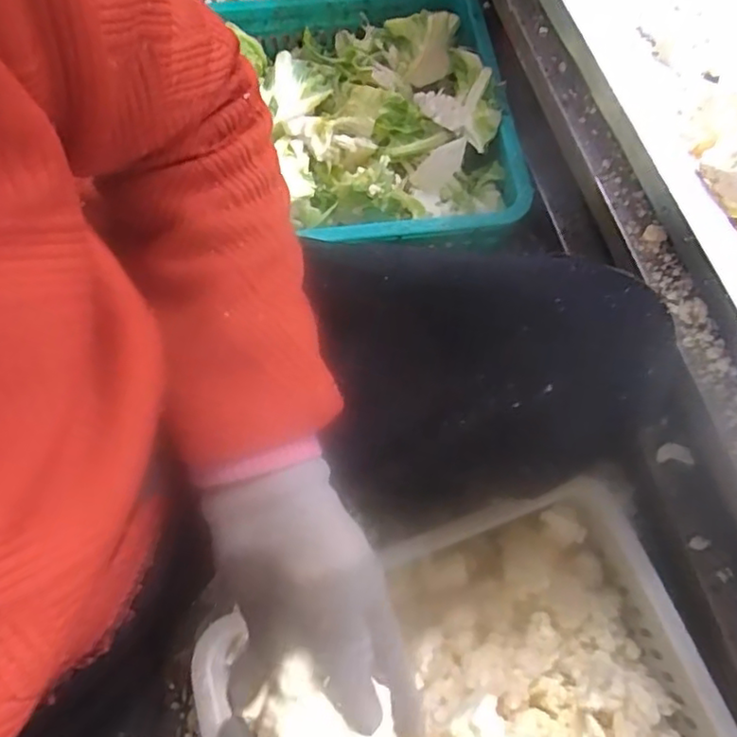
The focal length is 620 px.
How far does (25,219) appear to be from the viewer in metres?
0.171

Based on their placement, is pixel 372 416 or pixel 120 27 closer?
pixel 120 27

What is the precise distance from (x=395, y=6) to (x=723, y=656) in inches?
28.76

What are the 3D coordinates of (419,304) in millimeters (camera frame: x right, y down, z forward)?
(31, -41, 368)

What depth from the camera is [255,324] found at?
31.3 cm

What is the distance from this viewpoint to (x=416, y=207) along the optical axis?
2.057ft

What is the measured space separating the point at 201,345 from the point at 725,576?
0.474 meters

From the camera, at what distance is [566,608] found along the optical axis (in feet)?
1.780

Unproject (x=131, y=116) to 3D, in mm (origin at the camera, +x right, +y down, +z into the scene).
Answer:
(-101, -108, 254)

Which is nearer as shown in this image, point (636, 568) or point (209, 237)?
point (209, 237)

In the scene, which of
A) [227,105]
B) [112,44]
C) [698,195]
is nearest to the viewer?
[112,44]

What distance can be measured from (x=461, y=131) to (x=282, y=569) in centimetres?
51.0

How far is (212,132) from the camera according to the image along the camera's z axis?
0.305 meters

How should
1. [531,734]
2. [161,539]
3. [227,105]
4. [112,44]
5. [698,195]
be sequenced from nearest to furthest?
1. [112,44]
2. [227,105]
3. [161,539]
4. [698,195]
5. [531,734]

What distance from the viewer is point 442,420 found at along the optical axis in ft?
1.229

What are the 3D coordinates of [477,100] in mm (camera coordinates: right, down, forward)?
(122, -302, 654)

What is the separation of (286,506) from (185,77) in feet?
0.674

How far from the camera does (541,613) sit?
542mm

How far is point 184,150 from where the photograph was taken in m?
0.301

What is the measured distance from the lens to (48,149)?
16.6cm

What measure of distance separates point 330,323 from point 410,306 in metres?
0.050

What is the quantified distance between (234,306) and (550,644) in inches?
15.49

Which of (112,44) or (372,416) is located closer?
(112,44)
